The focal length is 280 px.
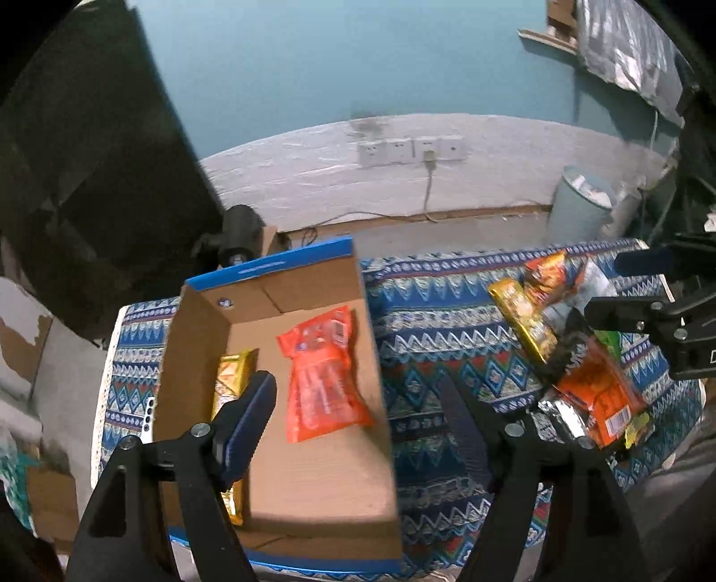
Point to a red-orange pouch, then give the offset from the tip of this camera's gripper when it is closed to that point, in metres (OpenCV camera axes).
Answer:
(325, 363), offset (-0.032, 0.030, 0.153)

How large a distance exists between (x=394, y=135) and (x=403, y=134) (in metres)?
0.027

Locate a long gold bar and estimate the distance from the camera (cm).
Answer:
(231, 381), 29.9 cm

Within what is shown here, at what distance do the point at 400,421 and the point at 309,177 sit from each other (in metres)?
0.766

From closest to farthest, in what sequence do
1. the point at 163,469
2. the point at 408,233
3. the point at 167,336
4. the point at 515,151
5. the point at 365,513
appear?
the point at 163,469 < the point at 365,513 < the point at 167,336 < the point at 515,151 < the point at 408,233

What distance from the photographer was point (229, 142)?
65.7 cm

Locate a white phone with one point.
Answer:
(150, 417)

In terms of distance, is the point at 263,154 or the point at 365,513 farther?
the point at 263,154

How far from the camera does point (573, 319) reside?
0.251 metres

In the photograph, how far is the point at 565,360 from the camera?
0.224m

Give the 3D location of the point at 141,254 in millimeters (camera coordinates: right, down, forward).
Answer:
(-500, -110, 492)

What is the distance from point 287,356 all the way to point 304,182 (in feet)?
2.212

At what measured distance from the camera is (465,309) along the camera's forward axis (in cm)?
34.2

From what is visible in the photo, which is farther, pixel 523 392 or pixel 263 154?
pixel 263 154

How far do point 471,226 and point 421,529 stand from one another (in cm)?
97.5

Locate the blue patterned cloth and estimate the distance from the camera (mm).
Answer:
[425,323], 328 mm

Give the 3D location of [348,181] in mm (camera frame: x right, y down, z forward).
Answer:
(-25, -383, 826)

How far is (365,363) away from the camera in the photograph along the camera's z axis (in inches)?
12.47

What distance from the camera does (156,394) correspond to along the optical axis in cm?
21.3

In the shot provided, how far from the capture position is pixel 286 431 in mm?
286

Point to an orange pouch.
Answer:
(600,399)

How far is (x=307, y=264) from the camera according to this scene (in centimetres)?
30.5
